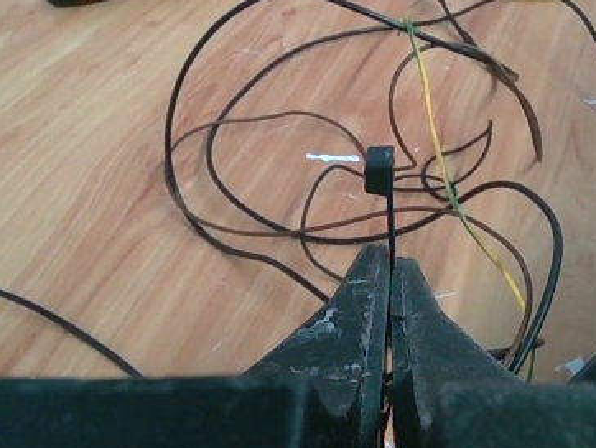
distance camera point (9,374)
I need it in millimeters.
250 millimeters.

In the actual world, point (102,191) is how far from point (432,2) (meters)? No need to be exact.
0.23 meters.

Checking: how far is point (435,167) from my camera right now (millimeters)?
298 millimeters.

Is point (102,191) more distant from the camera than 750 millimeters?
No.

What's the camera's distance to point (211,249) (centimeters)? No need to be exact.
28 centimeters.

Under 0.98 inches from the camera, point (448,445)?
No.

